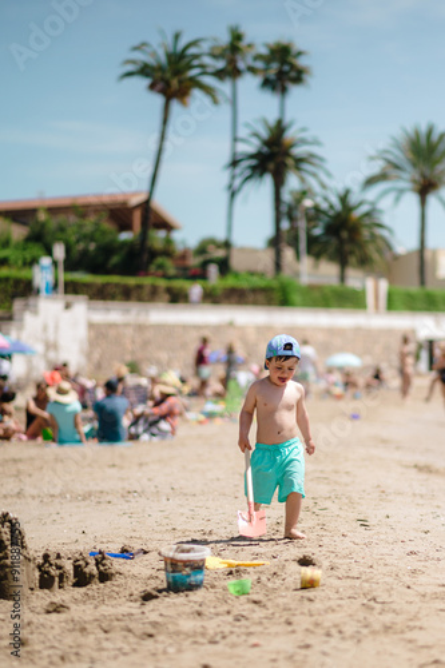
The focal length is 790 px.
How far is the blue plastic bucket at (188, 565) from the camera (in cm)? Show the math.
Opposite edges: (160, 554), (210, 554)
Real size ≈ 28.7 cm
Size in the image = 210 - 160 = 50 px
Distance = focal length · real size / size in the image = 790 · 28.7 / 50 = 453.5 cm
